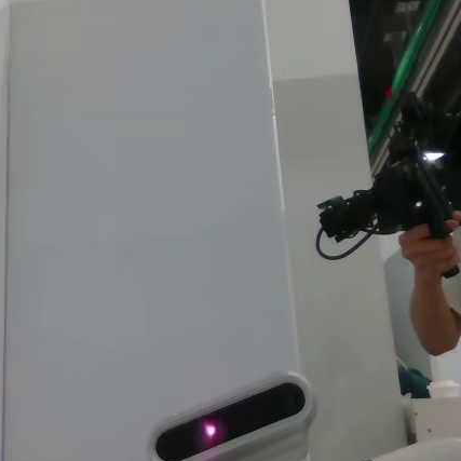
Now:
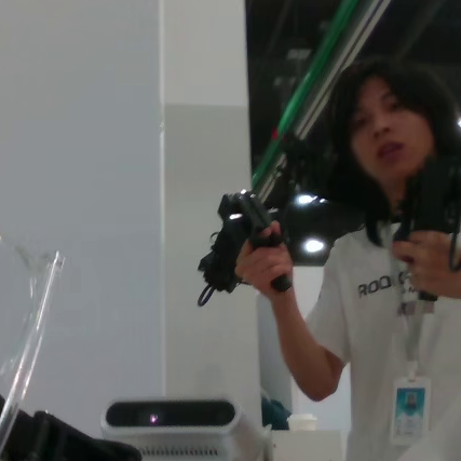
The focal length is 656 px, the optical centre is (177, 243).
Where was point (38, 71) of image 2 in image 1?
[153, 74]
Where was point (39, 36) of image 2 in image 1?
[150, 40]
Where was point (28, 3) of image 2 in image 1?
[138, 10]
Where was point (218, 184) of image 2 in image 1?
[333, 154]
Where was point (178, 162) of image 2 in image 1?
[290, 137]
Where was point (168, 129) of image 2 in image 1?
[277, 105]
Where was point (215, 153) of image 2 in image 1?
[327, 124]
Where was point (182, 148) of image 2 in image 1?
[293, 123]
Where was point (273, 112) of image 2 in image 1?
[385, 70]
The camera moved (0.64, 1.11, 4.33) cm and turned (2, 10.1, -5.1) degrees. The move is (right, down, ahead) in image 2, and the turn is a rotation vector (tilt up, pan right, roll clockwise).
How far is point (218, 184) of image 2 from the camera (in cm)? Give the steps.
Match in image 1: (333, 154)
Lens distortion: small
Without the rotation = (333, 154) rotated by (-2, -10.1, 5.1) degrees = (220, 188)
Shift in y = 188 - 184 = 4 px, too small to triangulate
Depth ≈ 195.2 cm
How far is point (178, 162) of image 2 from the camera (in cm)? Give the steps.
Match in image 1: (290, 137)
Lens distortion: small
Without the rotation = (290, 137) rotated by (-2, -10.1, 5.1) degrees = (181, 167)
Shift in y = 167 - 162 = 5 px, too small to triangulate
Depth ≈ 196.4 cm
